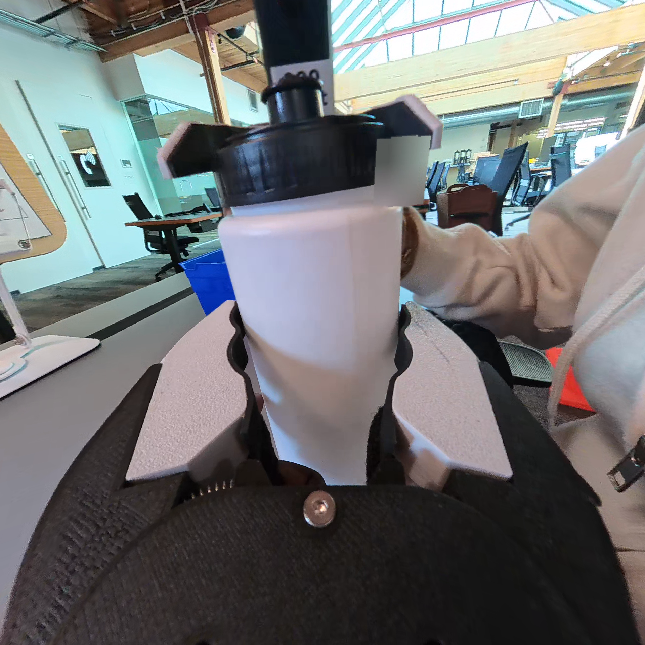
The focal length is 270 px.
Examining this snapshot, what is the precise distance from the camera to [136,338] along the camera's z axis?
440 mm

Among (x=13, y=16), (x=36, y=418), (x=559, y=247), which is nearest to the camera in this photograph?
(x=559, y=247)

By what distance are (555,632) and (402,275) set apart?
24.9 centimetres

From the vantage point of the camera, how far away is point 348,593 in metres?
0.040

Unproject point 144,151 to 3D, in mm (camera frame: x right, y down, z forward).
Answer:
(-3189, -3069, 4843)

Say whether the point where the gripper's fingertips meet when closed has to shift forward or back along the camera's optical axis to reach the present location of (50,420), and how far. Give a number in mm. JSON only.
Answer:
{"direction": "forward", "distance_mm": 140}

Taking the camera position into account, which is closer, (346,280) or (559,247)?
(346,280)

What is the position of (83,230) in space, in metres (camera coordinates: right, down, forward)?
(-3.610, -1.381, 4.081)

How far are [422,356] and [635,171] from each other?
262mm

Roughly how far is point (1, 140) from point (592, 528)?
65.9 cm

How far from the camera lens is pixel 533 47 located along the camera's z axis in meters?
4.817

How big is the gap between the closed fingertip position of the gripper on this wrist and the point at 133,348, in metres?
0.396

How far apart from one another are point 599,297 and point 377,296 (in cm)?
19.5

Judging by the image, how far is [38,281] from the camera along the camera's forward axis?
3.644 meters

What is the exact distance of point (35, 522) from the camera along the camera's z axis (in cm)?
19.1

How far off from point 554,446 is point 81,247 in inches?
218.73

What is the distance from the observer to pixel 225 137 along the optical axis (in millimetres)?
102

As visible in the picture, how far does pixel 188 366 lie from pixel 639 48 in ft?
27.792

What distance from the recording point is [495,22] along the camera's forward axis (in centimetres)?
483.3

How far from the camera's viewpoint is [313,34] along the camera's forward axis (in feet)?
0.534

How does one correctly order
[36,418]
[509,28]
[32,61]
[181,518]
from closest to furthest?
[181,518]
[36,418]
[32,61]
[509,28]

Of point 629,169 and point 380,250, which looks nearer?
point 380,250

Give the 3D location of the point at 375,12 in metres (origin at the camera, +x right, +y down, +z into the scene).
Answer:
(0.947, -5.580, 4.872)

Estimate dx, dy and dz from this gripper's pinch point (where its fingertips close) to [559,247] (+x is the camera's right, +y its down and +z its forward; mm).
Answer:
(233, -64, 122)

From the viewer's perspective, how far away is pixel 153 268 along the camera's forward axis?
4060 millimetres

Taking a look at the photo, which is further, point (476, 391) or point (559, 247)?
point (559, 247)

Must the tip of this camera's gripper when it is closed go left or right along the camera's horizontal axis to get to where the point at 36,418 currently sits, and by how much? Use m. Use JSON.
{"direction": "left", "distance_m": 0.305}
